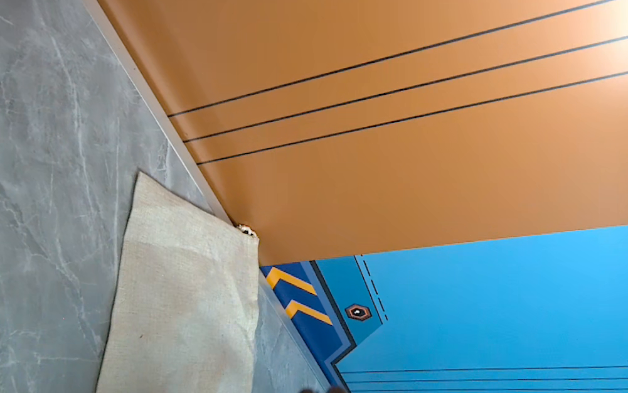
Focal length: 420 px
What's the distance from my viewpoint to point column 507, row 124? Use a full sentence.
Point column 507, row 124 has a depth from the camera of 451 mm.
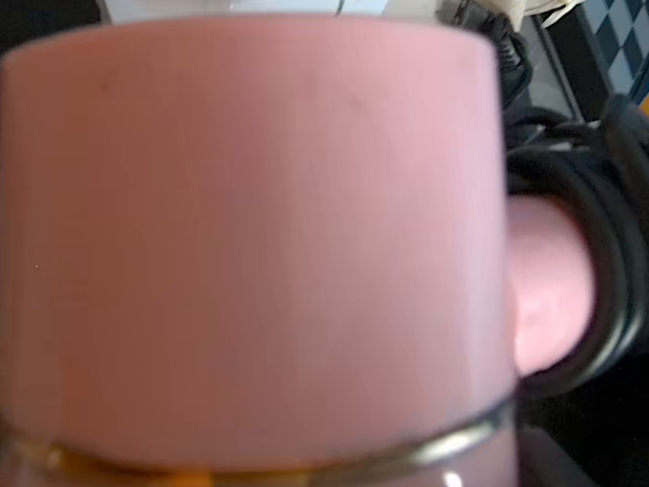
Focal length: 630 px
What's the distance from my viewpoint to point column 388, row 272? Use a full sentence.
Point column 388, row 272 has a depth from the camera of 67 mm.
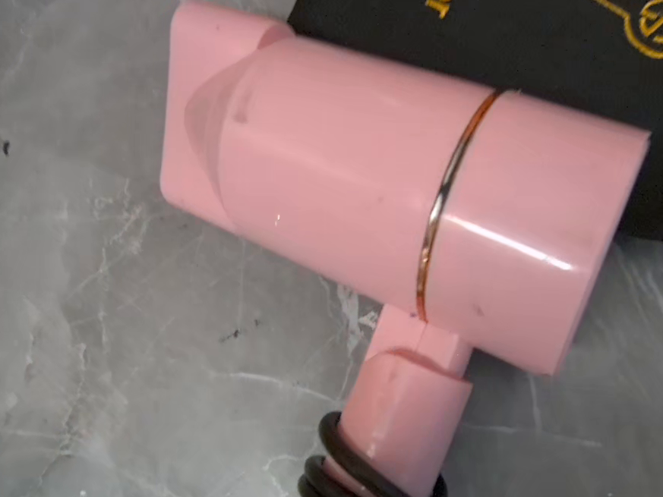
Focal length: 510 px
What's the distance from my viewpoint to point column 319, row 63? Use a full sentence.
Point column 319, row 63 has a depth from the camera of 155 mm.
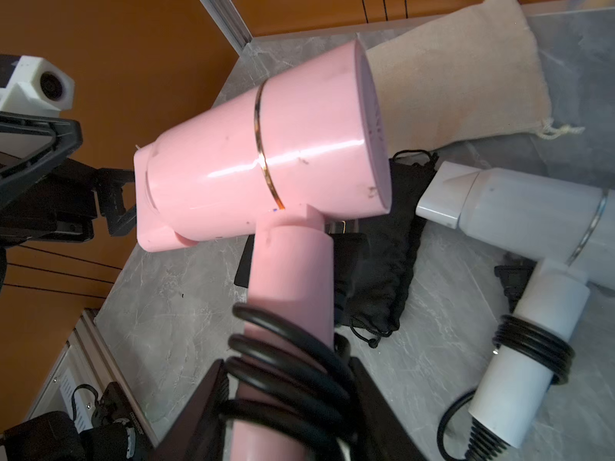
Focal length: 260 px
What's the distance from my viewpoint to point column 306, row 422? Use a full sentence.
Point column 306, row 422 has a depth from the camera of 72 mm.
